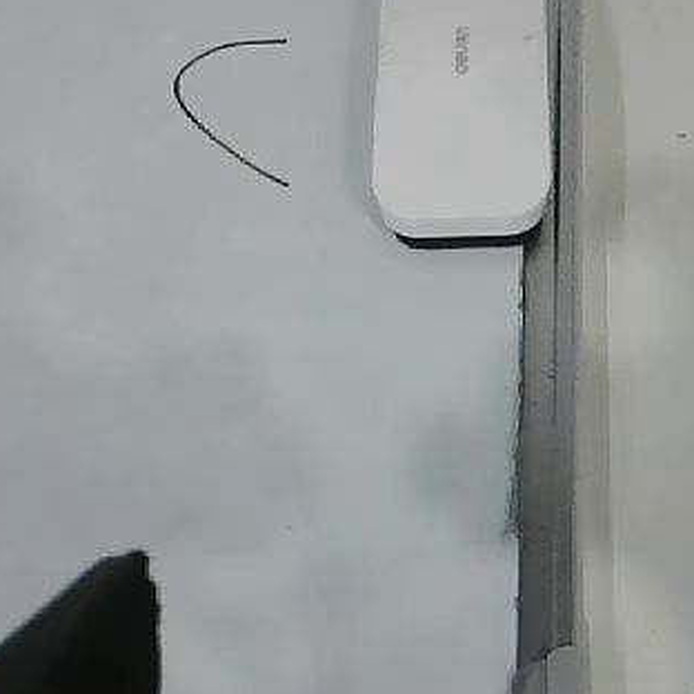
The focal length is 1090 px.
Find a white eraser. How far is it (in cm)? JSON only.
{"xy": [461, 90], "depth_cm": 39.9}
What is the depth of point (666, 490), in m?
0.354
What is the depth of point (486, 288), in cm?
38.5
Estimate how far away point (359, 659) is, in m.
0.323
